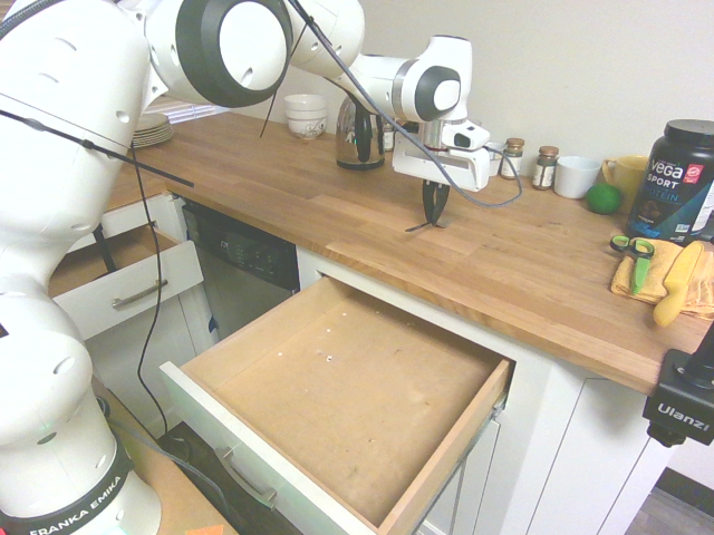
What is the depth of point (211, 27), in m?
0.342
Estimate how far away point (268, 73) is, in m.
0.379
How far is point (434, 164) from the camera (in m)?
0.834
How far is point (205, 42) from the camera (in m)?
0.344
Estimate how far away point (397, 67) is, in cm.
69.4
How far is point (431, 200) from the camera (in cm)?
88.0
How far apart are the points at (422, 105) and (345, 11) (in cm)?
22.5
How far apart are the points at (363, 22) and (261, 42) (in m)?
0.205
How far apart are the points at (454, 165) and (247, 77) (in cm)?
51.9
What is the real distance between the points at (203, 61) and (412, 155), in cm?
56.1
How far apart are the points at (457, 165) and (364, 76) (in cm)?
23.3
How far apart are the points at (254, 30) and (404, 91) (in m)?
0.370
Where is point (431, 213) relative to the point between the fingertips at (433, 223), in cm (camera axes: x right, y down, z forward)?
-0.8, -1.9, -2.0
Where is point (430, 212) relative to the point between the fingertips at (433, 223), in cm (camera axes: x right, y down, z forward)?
-1.0, -2.1, -1.9
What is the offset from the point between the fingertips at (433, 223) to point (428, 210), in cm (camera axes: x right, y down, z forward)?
-1.3, -2.5, -2.0
